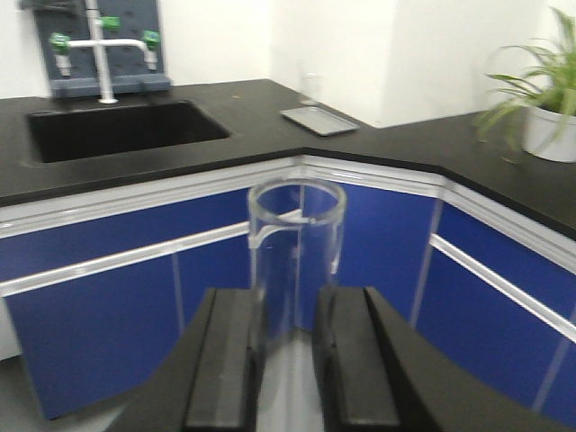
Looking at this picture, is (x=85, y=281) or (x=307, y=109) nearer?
(x=85, y=281)

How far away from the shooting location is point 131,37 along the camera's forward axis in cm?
152.4

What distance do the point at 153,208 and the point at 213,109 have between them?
50.0 centimetres

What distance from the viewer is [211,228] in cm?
119.1

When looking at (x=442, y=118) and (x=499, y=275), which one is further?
(x=442, y=118)

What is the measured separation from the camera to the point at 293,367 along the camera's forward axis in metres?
0.095

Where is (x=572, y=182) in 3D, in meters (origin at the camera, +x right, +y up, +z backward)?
(0.683, 0.046, -1.073)

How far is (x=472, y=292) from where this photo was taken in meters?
1.167

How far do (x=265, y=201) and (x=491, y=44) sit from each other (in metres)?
1.605

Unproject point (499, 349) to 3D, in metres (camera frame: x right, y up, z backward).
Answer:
(0.532, -0.373, -1.128)

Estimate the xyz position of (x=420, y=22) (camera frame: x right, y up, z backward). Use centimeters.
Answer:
(37.8, 50.9, -126.8)

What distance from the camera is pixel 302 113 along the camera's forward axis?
1.435 metres

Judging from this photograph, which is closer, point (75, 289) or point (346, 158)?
point (75, 289)

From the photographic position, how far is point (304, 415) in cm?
9.6

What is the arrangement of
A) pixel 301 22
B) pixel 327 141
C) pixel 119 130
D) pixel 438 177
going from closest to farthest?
pixel 438 177, pixel 327 141, pixel 119 130, pixel 301 22

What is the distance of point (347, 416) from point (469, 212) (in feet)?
3.727

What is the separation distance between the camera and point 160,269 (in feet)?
3.799

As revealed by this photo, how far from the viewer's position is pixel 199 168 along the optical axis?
1.069 m

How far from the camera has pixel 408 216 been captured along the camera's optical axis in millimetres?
1241

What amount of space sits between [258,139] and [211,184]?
0.639 ft

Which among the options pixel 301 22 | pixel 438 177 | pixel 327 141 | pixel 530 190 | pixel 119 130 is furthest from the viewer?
pixel 301 22

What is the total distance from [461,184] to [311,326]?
1.088 metres

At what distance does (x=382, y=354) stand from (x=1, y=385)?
167.9cm
